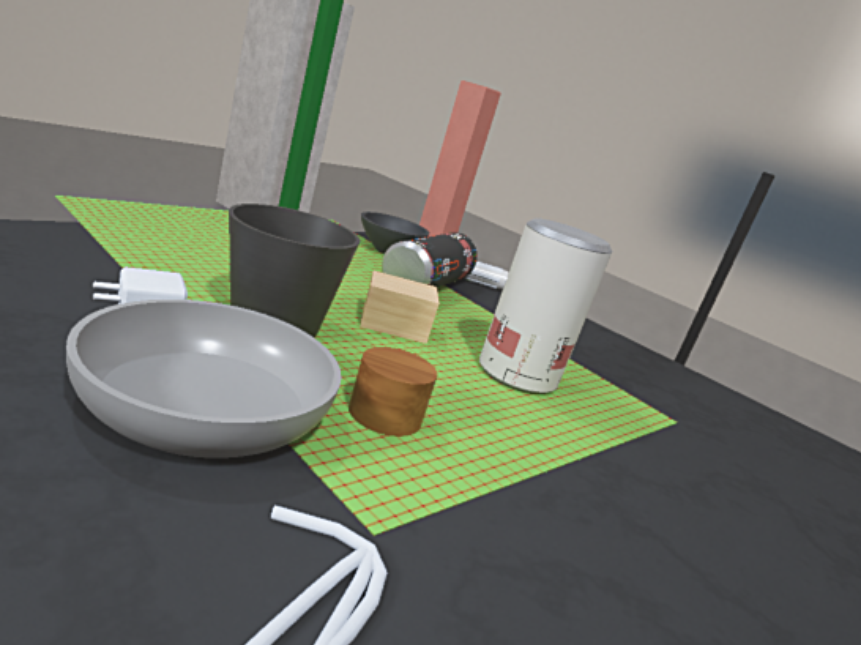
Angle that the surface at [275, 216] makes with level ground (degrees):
78 deg
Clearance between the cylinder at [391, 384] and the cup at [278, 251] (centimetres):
6.8 cm
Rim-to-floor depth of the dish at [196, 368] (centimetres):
2.8 cm
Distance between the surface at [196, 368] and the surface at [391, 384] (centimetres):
11.6 cm
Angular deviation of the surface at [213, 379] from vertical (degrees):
90 deg
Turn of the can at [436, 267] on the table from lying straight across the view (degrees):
64 deg
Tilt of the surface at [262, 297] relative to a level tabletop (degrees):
80 deg
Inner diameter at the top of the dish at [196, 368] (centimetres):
12.9 cm
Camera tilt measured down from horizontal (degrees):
19 deg
